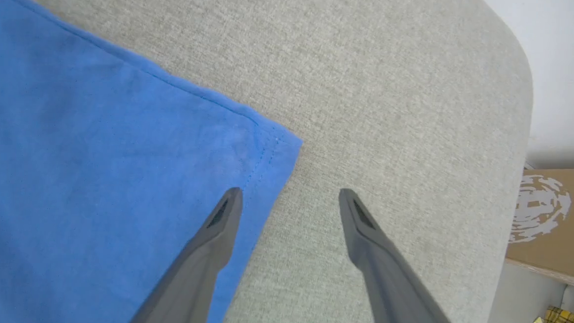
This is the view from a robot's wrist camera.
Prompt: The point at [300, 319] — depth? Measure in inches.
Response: 5.3

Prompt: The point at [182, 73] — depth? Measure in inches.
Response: 4.6

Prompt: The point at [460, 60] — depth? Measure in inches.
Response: 7.5

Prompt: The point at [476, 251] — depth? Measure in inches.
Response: 7.6

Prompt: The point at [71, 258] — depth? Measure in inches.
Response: 3.8

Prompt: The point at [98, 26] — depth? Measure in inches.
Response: 4.2

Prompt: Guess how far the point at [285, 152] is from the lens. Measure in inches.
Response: 5.1

